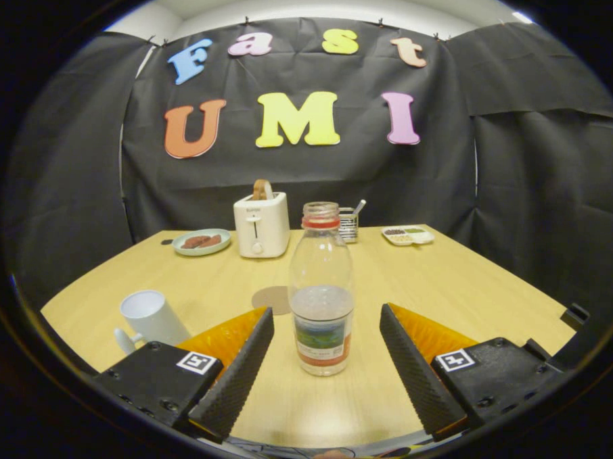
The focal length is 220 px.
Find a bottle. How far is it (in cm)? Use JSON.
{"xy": [320, 270], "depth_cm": 16.6}
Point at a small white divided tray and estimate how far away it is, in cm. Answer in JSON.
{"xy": [404, 234], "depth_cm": 66.3}
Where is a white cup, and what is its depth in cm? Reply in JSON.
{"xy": [148, 314], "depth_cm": 17.3}
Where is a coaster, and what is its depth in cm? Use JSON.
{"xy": [272, 297], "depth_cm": 36.8}
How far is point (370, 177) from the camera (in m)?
0.86
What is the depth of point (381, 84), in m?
0.78
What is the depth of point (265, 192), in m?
0.56
